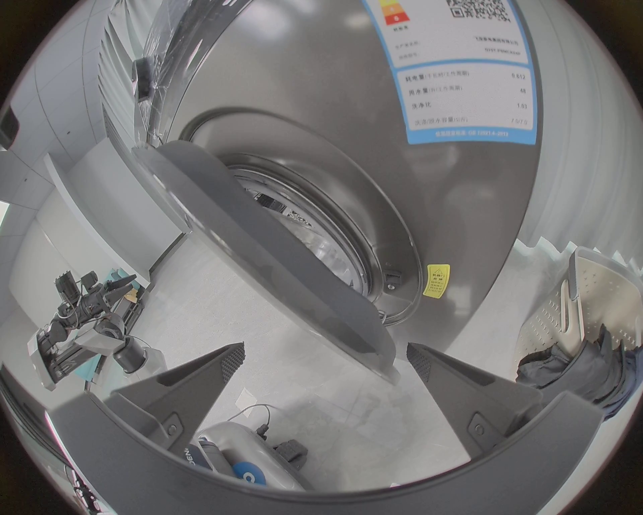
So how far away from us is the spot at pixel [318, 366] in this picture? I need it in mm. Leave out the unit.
576
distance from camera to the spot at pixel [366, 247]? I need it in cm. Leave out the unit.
15.7
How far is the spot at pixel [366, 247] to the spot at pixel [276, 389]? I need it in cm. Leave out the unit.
69.0
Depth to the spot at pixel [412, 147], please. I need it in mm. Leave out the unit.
71
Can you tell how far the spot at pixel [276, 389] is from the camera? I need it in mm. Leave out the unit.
562
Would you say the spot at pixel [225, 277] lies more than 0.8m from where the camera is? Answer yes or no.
Yes
